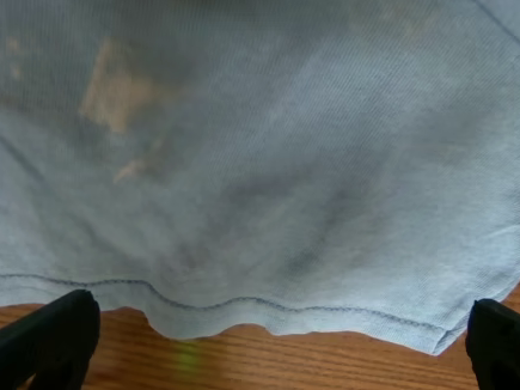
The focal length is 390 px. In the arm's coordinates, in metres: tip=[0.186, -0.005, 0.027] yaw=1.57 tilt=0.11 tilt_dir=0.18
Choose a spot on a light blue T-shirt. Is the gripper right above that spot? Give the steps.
Light blue T-shirt: pixel (293, 146)
Where the gripper would land: (280, 209)
Error right in the image ≈ 0.004 m
Error up in the image ≈ 0.024 m
Image right, in the arm's axes = (cos(yaw), sin(yaw)) = (cos(1.57), sin(1.57)) = (0.001, 1.000)
Image up, in the arm's axes = (-sin(yaw), cos(yaw)) = (-1.000, 0.001)
Move = error right × image right + error up × image up = 0.004 × (0.001, 1.000) + 0.024 × (-1.000, 0.001) = (-0.024, 0.004) m
Target = tip + move = (0.186, -0.005) + (-0.024, 0.004) = (0.162, -0.001) m
Length of the move = √((-0.024)² + 0.004²) = 0.024 m
Lined up (within 0.02 m)? 0.024 ≥ 0.02, so no
